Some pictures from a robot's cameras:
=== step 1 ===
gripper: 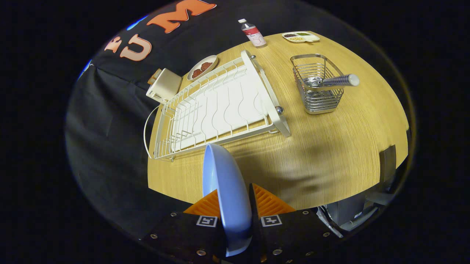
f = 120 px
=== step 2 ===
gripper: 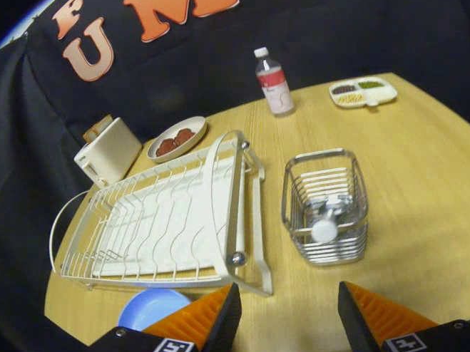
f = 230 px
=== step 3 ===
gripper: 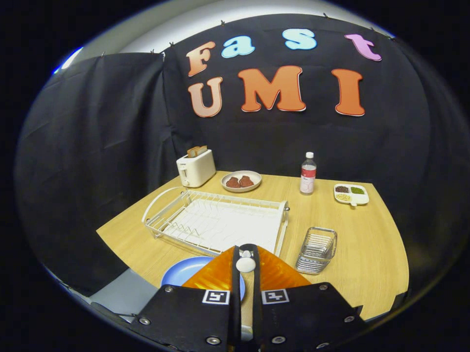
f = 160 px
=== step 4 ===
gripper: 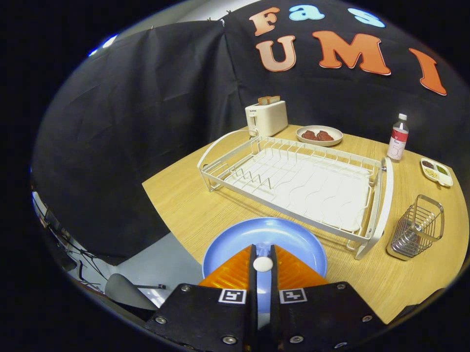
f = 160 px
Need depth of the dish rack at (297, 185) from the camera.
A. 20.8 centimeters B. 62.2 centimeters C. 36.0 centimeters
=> C
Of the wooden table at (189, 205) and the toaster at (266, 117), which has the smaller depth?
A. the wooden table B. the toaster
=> A
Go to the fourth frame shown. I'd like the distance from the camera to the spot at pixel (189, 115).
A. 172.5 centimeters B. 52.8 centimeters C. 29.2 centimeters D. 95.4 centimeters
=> D
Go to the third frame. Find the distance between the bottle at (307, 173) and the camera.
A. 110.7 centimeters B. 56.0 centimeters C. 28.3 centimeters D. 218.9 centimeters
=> B
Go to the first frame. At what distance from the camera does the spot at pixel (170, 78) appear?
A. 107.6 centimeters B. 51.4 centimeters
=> B
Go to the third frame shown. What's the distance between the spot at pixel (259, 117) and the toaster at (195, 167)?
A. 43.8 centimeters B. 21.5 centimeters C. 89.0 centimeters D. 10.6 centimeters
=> A
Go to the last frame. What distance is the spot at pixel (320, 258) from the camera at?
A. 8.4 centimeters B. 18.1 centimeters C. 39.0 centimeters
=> B
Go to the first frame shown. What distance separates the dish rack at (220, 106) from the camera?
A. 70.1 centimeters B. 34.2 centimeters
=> B
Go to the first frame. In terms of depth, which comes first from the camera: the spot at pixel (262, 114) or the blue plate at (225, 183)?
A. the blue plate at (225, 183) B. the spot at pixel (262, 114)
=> A
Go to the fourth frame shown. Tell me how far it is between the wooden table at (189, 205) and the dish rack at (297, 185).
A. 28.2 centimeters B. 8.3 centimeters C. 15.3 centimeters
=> A
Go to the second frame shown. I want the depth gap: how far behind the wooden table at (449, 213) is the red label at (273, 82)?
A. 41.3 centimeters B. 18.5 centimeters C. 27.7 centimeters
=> C
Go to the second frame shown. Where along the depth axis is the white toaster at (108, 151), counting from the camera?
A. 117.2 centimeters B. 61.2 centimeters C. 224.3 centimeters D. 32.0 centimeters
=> B
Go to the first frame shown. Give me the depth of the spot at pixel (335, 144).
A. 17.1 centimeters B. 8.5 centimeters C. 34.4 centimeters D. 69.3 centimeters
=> A
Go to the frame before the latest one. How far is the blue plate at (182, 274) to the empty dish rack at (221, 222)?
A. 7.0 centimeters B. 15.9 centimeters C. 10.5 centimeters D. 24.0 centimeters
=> D
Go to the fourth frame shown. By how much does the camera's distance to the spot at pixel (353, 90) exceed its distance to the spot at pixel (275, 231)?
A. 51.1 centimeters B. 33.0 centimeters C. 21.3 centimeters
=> C
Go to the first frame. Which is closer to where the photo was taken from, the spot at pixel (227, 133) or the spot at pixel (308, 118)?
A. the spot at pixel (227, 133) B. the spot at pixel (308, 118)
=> B
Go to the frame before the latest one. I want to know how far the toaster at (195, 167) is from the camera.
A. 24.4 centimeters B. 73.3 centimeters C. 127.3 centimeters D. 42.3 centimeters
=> B
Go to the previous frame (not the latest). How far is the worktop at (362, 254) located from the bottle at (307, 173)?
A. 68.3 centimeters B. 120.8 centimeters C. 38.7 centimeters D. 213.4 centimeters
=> C
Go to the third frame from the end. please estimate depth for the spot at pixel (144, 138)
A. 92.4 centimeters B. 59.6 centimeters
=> A
